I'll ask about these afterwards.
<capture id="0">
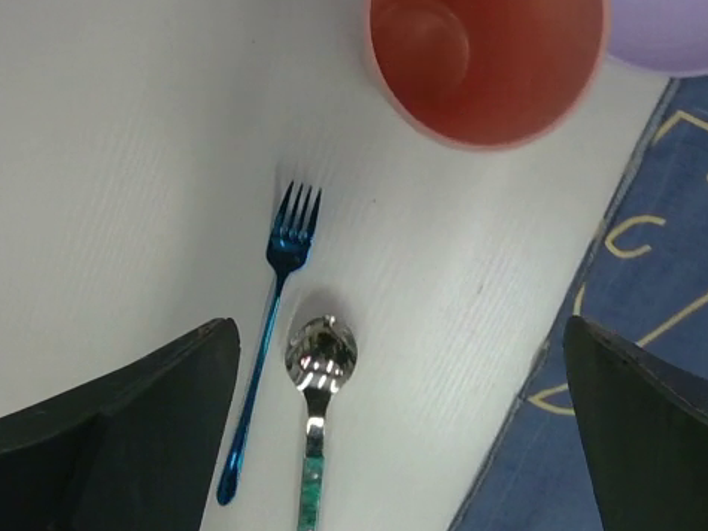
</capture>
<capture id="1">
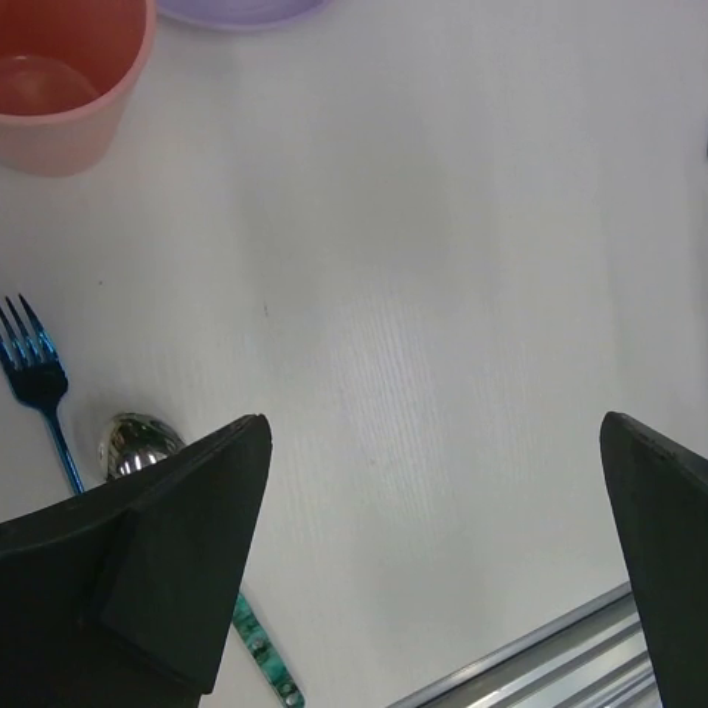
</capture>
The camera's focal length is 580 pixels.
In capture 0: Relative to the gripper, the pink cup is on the right.
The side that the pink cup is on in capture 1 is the left.
